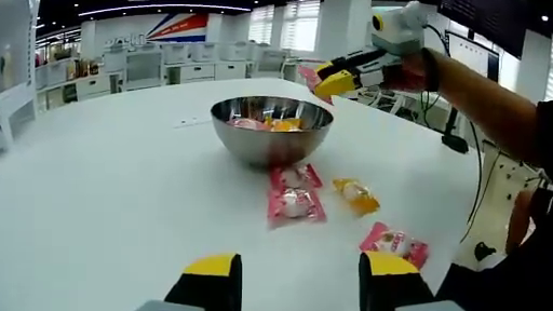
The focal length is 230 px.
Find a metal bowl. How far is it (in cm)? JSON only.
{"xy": [261, 148], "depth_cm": 30.0}
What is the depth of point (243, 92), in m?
0.89
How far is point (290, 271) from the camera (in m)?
0.20
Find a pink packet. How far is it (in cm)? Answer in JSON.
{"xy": [381, 240], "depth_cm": 22.3}
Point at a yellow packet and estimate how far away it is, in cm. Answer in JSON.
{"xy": [356, 195], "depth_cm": 30.0}
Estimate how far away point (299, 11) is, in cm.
526.5
